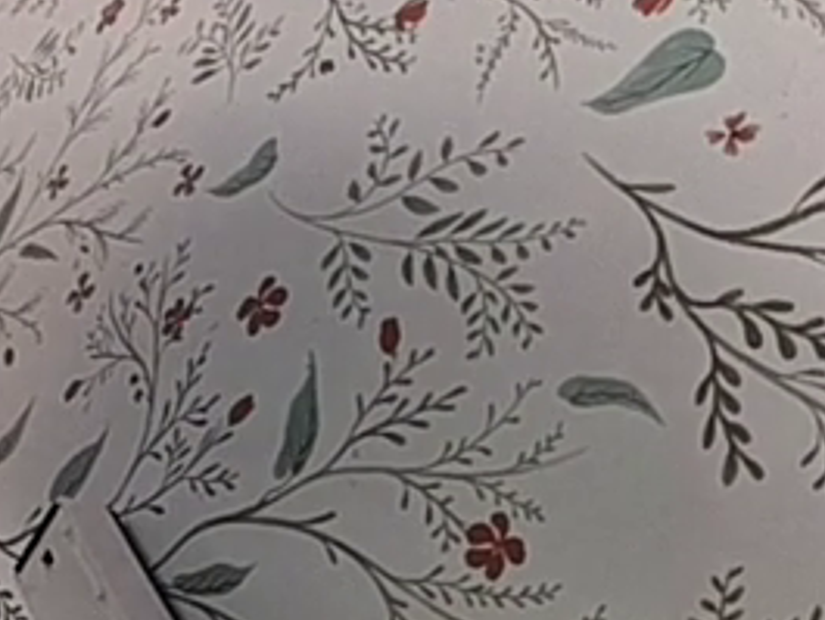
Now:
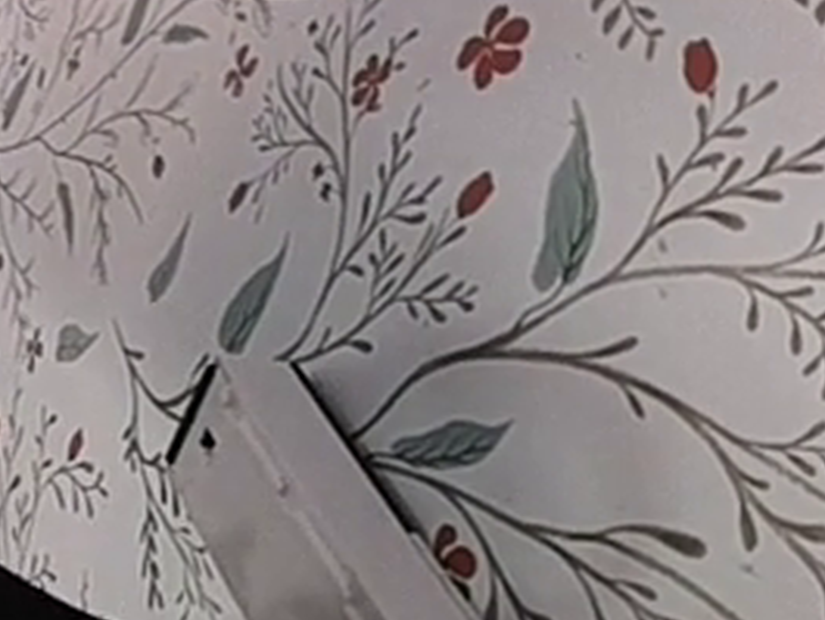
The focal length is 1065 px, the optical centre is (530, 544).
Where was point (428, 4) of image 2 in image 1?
[222, 267]
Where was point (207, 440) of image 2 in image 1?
[47, 558]
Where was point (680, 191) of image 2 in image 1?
[369, 418]
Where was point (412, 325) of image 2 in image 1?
[192, 497]
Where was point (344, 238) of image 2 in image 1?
[149, 431]
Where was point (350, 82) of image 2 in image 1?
[162, 316]
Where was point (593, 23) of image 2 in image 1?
[327, 298]
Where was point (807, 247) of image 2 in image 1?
[440, 457]
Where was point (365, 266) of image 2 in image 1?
[163, 453]
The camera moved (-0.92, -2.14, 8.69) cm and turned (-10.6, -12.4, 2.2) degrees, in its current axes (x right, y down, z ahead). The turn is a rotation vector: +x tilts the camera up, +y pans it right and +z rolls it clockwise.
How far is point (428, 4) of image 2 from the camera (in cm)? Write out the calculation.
Same point in image 1: (222, 267)
Lens distortion: too large to triangulate
Depth ≈ 19.3 cm
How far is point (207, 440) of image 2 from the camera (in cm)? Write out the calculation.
Same point in image 1: (47, 558)
Lens distortion: too large to triangulate
Depth ≈ 19.5 cm
